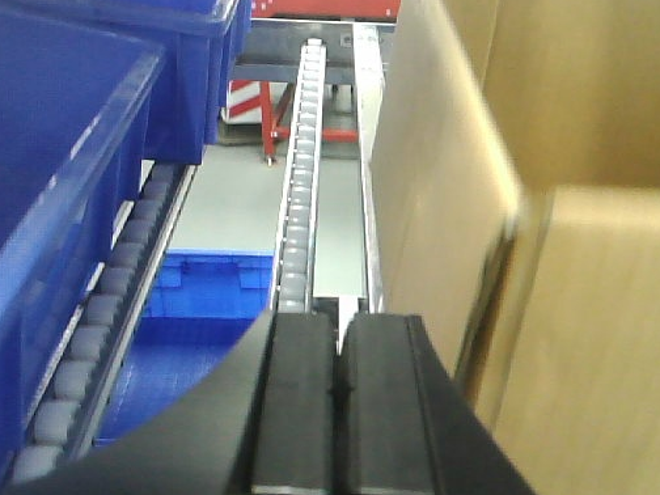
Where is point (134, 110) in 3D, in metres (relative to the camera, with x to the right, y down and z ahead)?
(-0.143, -0.100, 0.470)

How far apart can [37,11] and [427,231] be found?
464 millimetres

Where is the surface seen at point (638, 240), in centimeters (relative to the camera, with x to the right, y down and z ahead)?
(8.7, -0.2, 18.4)

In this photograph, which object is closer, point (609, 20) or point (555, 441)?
point (555, 441)

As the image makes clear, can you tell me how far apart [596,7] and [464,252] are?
0.29 metres

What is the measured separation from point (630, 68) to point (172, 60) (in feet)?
1.31

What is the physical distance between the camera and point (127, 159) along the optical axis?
54.7cm

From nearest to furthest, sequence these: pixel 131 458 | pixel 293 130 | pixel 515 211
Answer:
pixel 131 458
pixel 515 211
pixel 293 130

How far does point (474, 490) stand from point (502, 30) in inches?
16.04

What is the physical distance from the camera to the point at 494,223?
19.1cm

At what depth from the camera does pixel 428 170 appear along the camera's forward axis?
29.2cm

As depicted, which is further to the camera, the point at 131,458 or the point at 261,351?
the point at 261,351

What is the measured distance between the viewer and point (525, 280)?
0.19 m

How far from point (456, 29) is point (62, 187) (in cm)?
26.1

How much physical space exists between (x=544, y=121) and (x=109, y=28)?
0.39 meters

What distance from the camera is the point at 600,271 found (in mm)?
189

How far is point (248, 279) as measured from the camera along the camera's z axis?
4.384 ft

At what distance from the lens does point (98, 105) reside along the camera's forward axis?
60.1cm

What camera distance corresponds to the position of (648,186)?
0.50 m

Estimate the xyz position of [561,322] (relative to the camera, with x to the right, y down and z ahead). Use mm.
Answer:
(69, 22, 196)

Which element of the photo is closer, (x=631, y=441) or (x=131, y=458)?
(x=131, y=458)

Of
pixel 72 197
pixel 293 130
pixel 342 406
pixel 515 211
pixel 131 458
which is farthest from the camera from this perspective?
pixel 293 130

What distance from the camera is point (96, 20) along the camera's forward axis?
1.903 ft
